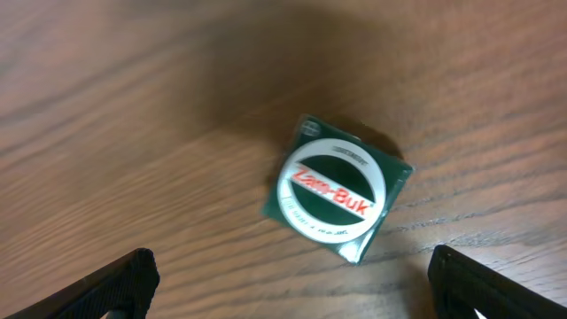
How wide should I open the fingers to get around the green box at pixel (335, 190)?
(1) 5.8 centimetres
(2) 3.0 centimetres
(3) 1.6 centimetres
1
